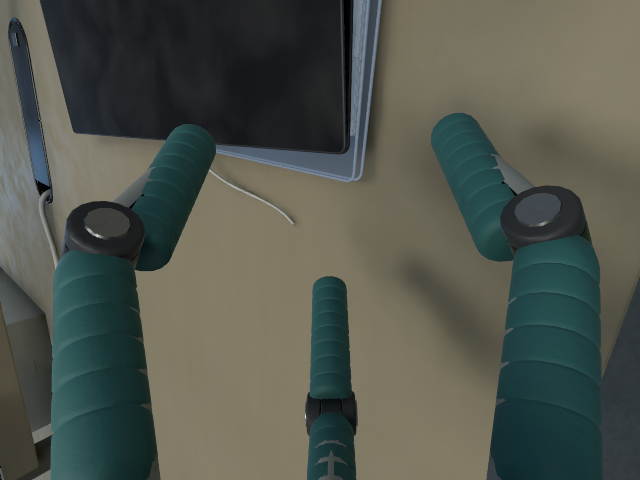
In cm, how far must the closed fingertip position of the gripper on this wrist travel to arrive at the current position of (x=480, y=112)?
7.6

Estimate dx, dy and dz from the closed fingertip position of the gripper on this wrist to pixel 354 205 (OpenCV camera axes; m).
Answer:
(0.016, -0.008, 0.073)

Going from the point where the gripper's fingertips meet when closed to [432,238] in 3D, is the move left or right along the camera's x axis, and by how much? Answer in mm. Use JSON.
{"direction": "right", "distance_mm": 48}

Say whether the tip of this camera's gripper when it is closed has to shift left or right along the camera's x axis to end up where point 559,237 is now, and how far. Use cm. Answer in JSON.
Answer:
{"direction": "right", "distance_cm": 4.0}

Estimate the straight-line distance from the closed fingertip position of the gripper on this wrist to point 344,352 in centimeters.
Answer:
4.9

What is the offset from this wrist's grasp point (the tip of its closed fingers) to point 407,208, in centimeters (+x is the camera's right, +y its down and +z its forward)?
(3.8, -0.5, 5.4)

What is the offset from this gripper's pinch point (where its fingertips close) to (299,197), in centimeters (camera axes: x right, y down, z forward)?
(-1.3, -1.5, 9.7)

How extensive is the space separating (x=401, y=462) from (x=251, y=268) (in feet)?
0.48

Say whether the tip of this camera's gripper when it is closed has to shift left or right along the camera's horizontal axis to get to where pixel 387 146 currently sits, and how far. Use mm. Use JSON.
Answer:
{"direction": "right", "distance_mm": 29}

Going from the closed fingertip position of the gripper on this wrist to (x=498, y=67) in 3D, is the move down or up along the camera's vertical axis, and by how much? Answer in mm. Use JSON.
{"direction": "up", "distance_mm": 54}

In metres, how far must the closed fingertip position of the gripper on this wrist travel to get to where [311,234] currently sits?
0.10

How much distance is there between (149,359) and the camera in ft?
1.38

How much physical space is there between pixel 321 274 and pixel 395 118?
95 millimetres

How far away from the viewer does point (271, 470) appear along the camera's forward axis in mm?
312

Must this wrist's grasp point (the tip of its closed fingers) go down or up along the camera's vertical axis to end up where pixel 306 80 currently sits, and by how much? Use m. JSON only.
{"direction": "up", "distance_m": 0.062}

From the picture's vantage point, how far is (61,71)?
0.35 metres

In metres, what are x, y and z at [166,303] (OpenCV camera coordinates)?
(-0.139, 0.057, 0.364)

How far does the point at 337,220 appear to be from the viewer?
21.2cm

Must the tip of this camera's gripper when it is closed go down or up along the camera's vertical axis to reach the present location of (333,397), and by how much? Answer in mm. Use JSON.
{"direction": "down", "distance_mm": 60}

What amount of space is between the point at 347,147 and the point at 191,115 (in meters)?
0.12
